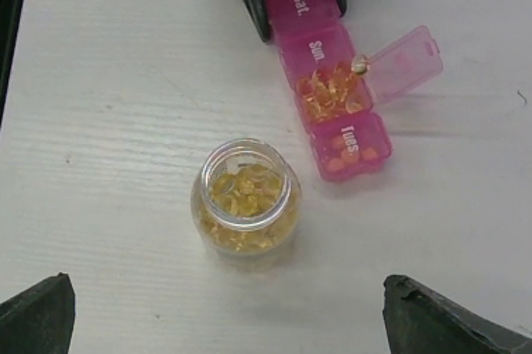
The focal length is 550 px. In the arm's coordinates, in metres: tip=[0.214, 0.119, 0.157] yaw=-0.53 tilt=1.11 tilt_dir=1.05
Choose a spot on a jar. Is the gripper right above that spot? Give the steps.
Jar: at (244, 198)
Spot straight below the gripper: (235, 317)
Error right in the image ~ 0.005 m
Error up in the image ~ 0.045 m
Image right, in the arm's axes = (cos(yaw), sin(yaw)) = (cos(-0.53), sin(-0.53)) = (0.863, -0.506)
Image up, in the arm's axes = (-sin(yaw), cos(yaw)) = (0.506, 0.863)
Move = error right * image right + error up * image up = 0.005 * (0.863, -0.506) + 0.045 * (0.506, 0.863) = (0.027, 0.036) m
New position = tip + move = (0.214, 0.119) + (0.027, 0.036) = (0.241, 0.155) m
Distance to move = sqrt(0.027**2 + 0.036**2) = 0.045 m
Lined up (within 0.02 m)? 0.045 >= 0.02, so no
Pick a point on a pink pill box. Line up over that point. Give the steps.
Pink pill box: at (339, 85)
Spot straight below the gripper: (235, 317)
Error right in the image ~ 0.057 m
Error up in the image ~ 0.124 m
Image right, in the arm's axes = (cos(yaw), sin(yaw)) = (cos(-0.53), sin(-0.53)) = (0.863, -0.506)
Image up, in the arm's axes = (-sin(yaw), cos(yaw)) = (0.506, 0.863)
Move = error right * image right + error up * image up = 0.057 * (0.863, -0.506) + 0.124 * (0.506, 0.863) = (0.112, 0.078) m
New position = tip + move = (0.214, 0.119) + (0.112, 0.078) = (0.326, 0.197) m
Distance to move = sqrt(0.112**2 + 0.078**2) = 0.136 m
Lined up to begin with (within 0.02 m)? 0.136 >= 0.02, so no
